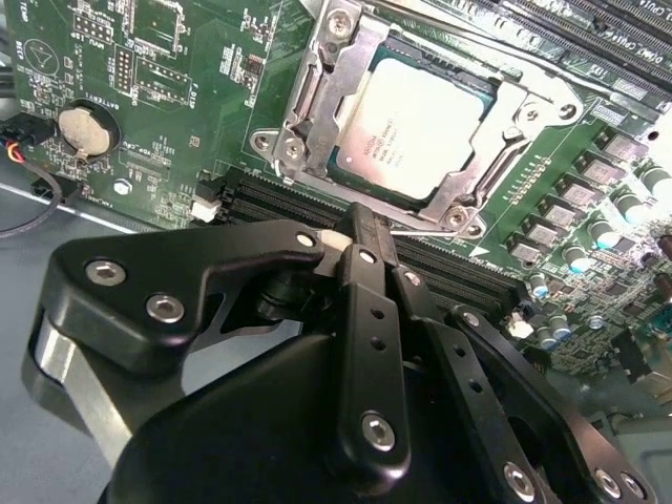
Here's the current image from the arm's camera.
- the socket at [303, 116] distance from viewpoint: 14.8cm.
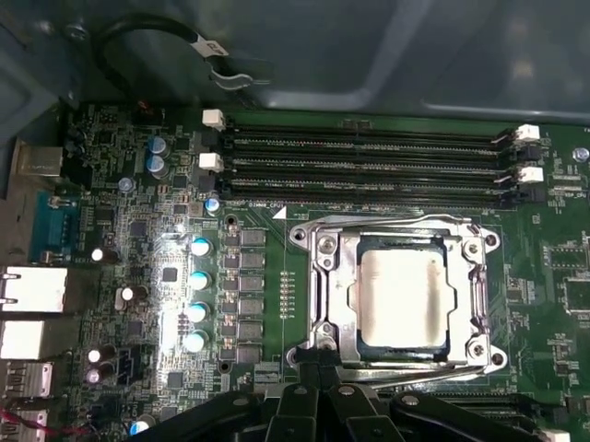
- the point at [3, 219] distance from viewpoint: 14.0cm.
